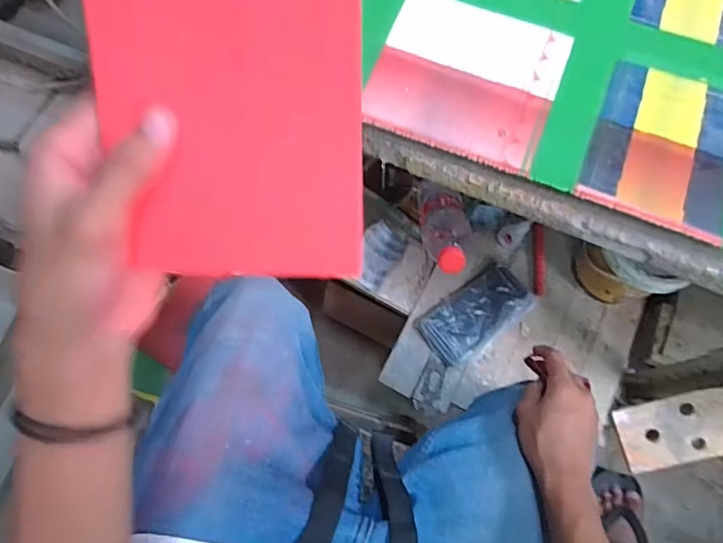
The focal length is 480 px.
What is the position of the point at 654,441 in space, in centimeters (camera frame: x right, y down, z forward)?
(40.2, 23.5, 69.7)

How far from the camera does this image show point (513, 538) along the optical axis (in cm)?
42.2

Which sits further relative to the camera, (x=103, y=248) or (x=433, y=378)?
(x=433, y=378)

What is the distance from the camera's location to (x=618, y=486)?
0.94m

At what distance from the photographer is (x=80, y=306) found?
0.20 m

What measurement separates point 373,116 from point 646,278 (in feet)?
1.42

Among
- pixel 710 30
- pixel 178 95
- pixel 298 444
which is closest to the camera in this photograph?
pixel 178 95

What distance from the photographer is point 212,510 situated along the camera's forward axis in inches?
14.84

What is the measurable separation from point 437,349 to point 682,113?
396mm

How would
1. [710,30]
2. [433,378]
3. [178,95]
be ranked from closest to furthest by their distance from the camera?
1. [178,95]
2. [710,30]
3. [433,378]

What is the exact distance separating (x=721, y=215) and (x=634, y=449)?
0.40m

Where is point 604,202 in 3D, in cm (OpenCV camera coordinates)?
(21.0, -6.0, 43.7)

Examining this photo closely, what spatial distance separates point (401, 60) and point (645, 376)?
22.89 inches

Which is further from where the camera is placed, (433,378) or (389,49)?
(433,378)

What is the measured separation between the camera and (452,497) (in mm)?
450

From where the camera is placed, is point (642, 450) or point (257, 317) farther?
point (642, 450)

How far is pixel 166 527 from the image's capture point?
1.199ft

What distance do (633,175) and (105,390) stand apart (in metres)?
0.45

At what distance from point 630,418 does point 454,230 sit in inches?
14.30

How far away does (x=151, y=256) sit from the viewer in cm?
21.0

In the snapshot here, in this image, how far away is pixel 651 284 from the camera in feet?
2.13

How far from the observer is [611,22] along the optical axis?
50.5cm

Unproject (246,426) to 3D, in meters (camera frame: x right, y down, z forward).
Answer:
(-0.103, 0.136, 0.421)
